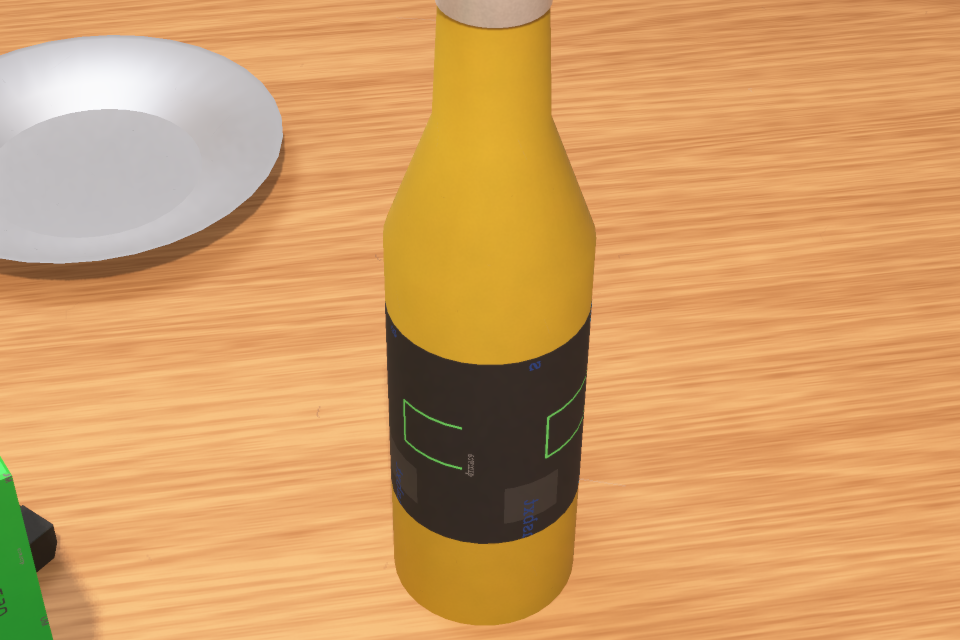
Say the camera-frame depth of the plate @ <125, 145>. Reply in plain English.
The estimated depth of the plate @ <125, 145> from the camera is 0.736 m.
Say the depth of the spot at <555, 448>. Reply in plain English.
The estimated depth of the spot at <555, 448> from the camera is 0.506 m.
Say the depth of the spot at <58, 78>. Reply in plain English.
The estimated depth of the spot at <58, 78> from the camera is 0.759 m.
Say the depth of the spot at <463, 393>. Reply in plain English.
The estimated depth of the spot at <463, 393> from the camera is 0.481 m.
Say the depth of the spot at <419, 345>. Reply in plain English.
The estimated depth of the spot at <419, 345> from the camera is 0.477 m.
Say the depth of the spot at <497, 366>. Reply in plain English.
The estimated depth of the spot at <497, 366> from the camera is 0.473 m.
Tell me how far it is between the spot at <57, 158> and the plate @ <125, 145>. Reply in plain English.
The Euclidean distance from the spot at <57, 158> to the plate @ <125, 145> measures 0.029 m.
